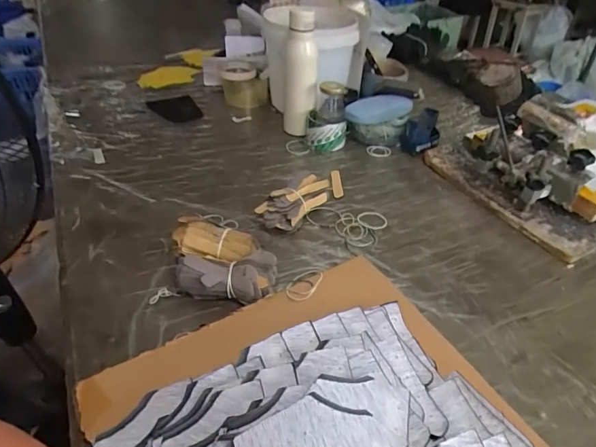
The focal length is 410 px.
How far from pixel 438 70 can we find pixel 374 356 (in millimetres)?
984

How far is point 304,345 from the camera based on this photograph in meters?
0.429

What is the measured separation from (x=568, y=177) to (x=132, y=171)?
0.728m

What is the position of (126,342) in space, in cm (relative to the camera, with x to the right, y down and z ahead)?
(-18.6, 13.0, 47.0)

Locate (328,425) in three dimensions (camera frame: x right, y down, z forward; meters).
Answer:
(0.025, 0.162, 0.330)

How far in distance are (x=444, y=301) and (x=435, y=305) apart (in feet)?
0.048

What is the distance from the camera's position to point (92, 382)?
430mm

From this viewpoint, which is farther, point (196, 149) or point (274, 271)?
point (196, 149)

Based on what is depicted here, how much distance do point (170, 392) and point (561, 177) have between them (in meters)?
0.641

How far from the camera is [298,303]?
0.520m

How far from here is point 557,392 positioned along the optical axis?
16.93 inches

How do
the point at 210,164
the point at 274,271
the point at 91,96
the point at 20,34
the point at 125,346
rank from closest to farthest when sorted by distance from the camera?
the point at 125,346 → the point at 274,271 → the point at 210,164 → the point at 91,96 → the point at 20,34

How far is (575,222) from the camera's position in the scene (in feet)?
2.097

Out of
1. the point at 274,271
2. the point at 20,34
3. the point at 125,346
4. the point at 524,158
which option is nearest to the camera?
the point at 125,346

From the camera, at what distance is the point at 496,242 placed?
24.69 inches

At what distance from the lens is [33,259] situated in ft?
2.563

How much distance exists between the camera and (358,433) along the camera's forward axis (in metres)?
0.328

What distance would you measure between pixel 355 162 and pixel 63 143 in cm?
54.8

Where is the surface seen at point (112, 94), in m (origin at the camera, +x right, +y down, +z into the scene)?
(-0.413, -0.289, 0.968)

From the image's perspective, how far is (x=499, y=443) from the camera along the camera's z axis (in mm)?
334

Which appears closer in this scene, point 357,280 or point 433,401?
point 433,401

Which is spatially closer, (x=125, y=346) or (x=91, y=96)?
(x=125, y=346)

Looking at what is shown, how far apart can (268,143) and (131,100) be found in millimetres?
343
